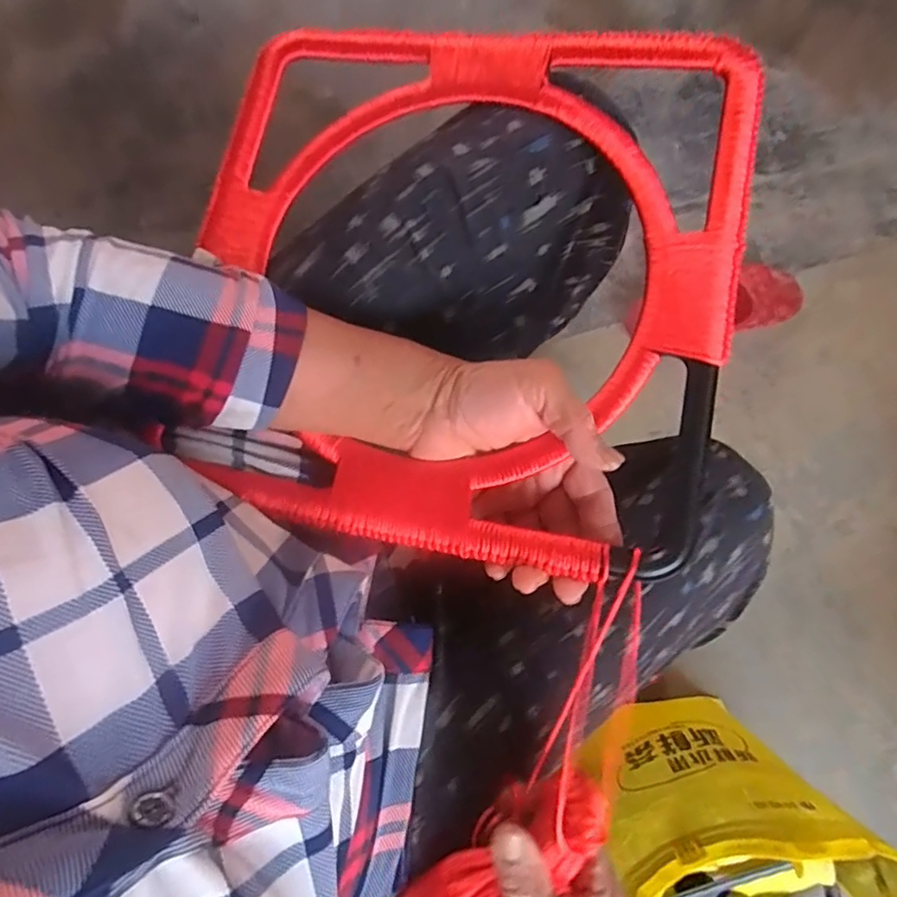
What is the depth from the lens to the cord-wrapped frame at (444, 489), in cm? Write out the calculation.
Opposite edges: (195, 249), (742, 245)
True size across the line of sight ≈ 33.2 cm
Size in pixels = √((742 - 195)² + (249 - 245)²) = 547 px
Focal length ≈ 590 px
Depth = focal length × true size / size in pixels = 590 × 33.2 / 547 = 35.8 cm
